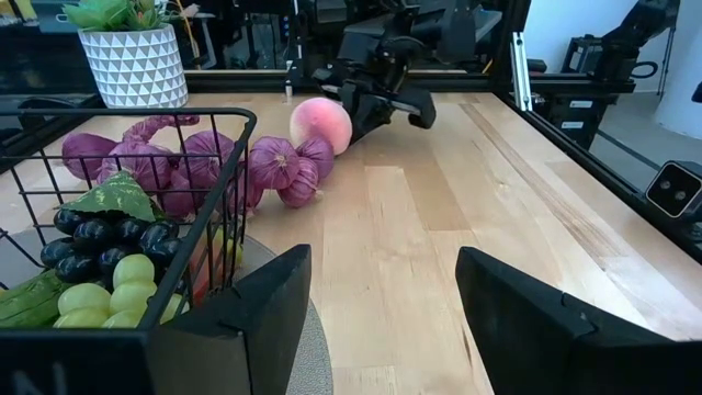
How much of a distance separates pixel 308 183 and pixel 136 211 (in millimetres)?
155

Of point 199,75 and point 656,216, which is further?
point 199,75

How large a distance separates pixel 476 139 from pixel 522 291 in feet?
1.575

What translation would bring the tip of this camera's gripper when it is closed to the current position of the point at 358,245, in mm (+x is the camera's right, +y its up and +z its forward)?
(-7, -20, 211)

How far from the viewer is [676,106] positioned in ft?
9.507

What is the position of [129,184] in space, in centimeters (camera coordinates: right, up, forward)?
(-14.9, 1.1, 23.4)

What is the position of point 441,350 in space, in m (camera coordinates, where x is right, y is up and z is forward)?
(0.057, -0.098, 0.233)

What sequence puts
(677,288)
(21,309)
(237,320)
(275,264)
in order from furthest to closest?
1. (677,288)
2. (21,309)
3. (275,264)
4. (237,320)

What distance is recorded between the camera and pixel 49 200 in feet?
1.251

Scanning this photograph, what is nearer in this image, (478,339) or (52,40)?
(478,339)

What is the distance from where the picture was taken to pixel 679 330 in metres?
0.247

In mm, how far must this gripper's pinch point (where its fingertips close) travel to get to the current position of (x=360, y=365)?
142

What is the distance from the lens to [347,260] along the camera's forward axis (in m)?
0.304

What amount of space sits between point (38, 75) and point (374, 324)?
10.318ft

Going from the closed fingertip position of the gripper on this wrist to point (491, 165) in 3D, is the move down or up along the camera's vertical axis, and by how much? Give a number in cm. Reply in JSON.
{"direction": "up", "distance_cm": 6.6}

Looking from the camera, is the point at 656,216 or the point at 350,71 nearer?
the point at 656,216

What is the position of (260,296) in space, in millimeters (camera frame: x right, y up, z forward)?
(-19, -19, 71)

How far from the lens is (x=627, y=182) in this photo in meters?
0.399

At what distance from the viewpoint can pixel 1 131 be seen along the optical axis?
0.486 meters

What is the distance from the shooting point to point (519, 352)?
0.074 metres

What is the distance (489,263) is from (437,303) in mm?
187

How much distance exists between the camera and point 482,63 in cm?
73.7

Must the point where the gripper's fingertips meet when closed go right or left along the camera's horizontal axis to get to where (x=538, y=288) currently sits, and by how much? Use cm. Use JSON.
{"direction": "right", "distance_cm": 3.0}

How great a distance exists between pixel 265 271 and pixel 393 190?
0.323m

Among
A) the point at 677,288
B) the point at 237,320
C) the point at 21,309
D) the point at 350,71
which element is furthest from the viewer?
the point at 350,71

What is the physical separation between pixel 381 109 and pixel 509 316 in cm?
41.8

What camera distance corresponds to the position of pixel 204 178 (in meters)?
0.303
